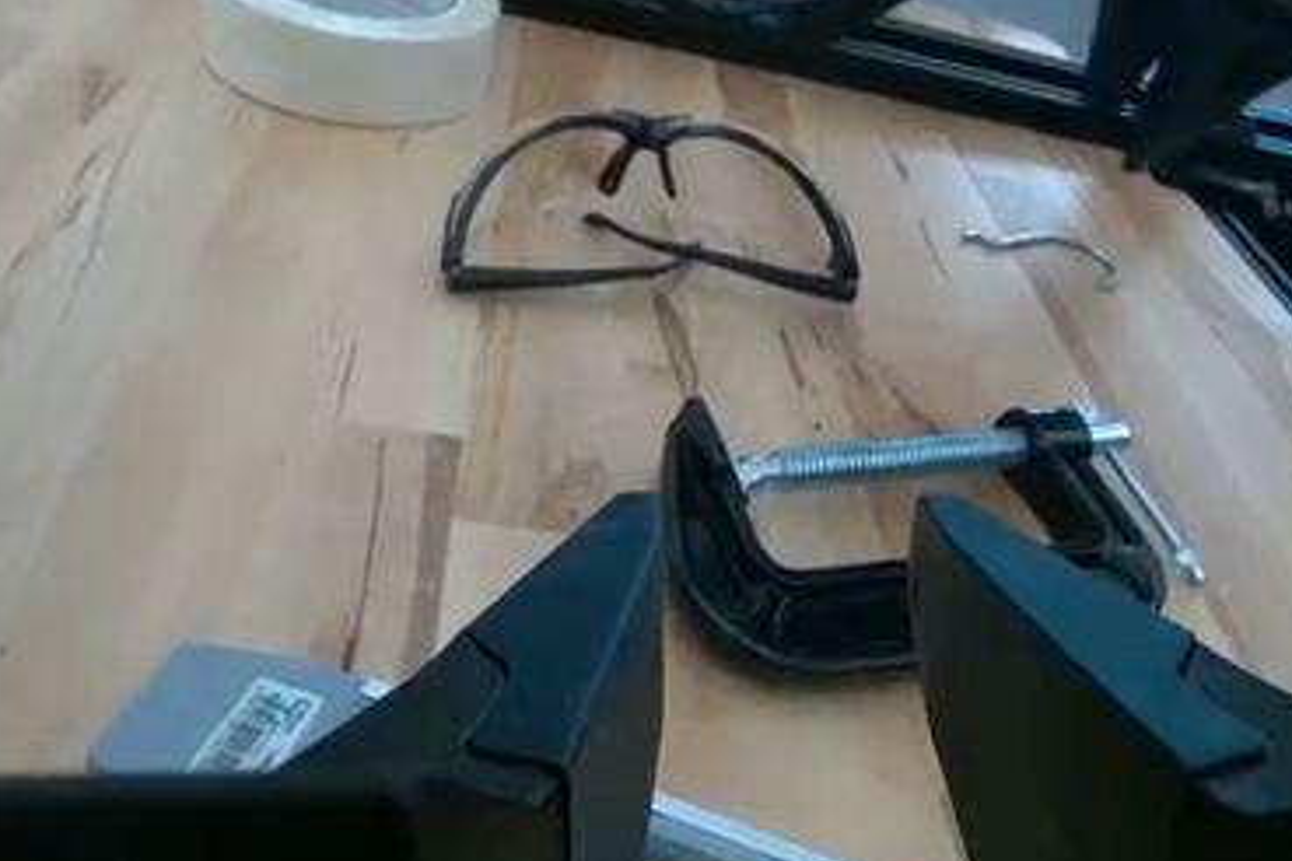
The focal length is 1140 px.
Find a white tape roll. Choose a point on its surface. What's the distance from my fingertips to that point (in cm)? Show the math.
Where the fingertips would meet: at (814, 549), depth ≈ 11.0 cm
White tape roll: at (344, 19), depth ≈ 42.2 cm
Forward = object depth - fingertip depth = 42.2 - 11.0 = 31.2 cm
Right of the fingertips ≈ -14.6 cm
Down from the fingertips ≈ -14.3 cm
Straight-line distance = √(forward² + right² + down²) = √(31.2² + (-14.6)² + (-14.3)²) = 37.3 cm
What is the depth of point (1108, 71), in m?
0.434
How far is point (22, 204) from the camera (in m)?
0.345
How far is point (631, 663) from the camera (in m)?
0.075
